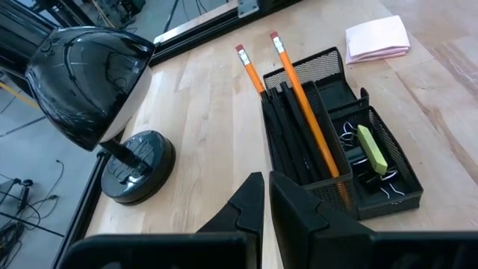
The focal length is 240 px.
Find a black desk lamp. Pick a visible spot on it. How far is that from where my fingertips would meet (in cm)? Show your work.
Where the fingertips would meet: pixel (263, 179), depth ≈ 11.0 cm
Black desk lamp: pixel (82, 63), depth ≈ 21.0 cm
Ahead = object depth − fingertip depth = 21.0 − 11.0 = 10.0 cm
Right of the fingertips ≈ -14.9 cm
Down from the fingertips ≈ -8.3 cm
Straight-line distance = √(ahead² + right² + down²) = √(10.0² + (-14.9)² + (-8.3)²) = 19.8 cm
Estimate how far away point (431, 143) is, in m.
0.25
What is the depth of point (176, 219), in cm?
32.3
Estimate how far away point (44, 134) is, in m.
2.90
